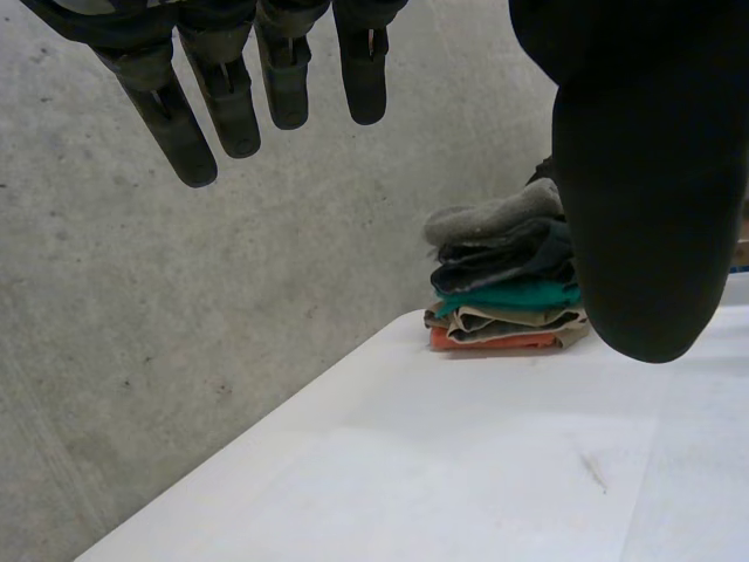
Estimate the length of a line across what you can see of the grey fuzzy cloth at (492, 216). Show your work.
Physical size ≈ 4.5 cm
Endpoints: (487, 201), (498, 235)
Apparent size = √((498 - 487)² + (235 - 201)²) = 36 px
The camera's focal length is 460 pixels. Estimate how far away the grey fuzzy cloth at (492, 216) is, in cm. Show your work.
Distance from the camera = focal length · physical size / apparent size = 460 · 4.5 / 36 = 57.5 cm
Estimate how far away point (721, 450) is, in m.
0.344
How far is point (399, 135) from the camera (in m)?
1.063
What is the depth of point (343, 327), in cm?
87.5
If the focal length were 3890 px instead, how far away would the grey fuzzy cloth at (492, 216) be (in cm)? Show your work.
Distance from the camera = focal length · physical size / apparent size = 3890 · 4.5 / 36 = 486.2 cm
